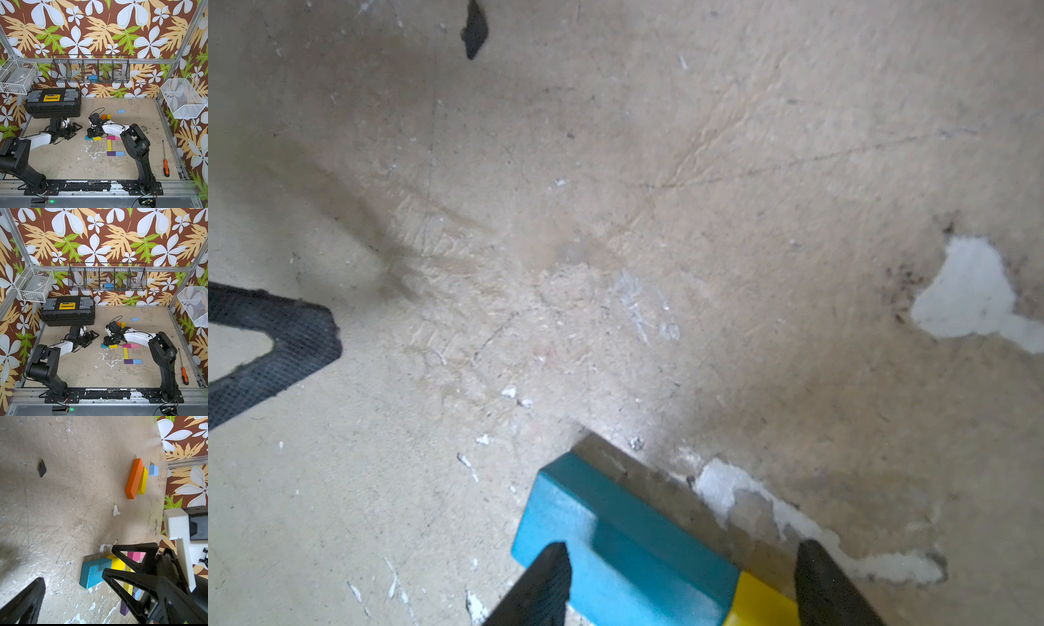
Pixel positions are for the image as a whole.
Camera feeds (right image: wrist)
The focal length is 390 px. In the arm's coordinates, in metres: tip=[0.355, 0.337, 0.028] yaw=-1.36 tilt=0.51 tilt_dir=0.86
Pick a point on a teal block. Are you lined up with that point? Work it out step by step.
Teal block: pixel (606, 524)
Where the gripper would land: (686, 552)
Error right in the picture ≈ -0.020 m
Error up in the picture ≈ 0.005 m
Picture right, in the arm's axes = (cos(yaw), sin(yaw)) = (cos(-1.36), sin(-1.36)) = (0.209, -0.978)
Picture up, in the arm's axes = (-sin(yaw), cos(yaw)) = (0.978, 0.209)
Move = error right * picture right + error up * picture up = -0.020 * (0.209, -0.978) + 0.005 * (0.978, 0.209) = (0.001, 0.021) m
Target = tip + move = (0.355, 0.337) + (0.001, 0.021) = (0.356, 0.358) m
Length of the move = sqrt(0.001^2 + 0.021^2) = 0.021 m
Lined up (within 0.02 m)? 0.021 >= 0.02, so no
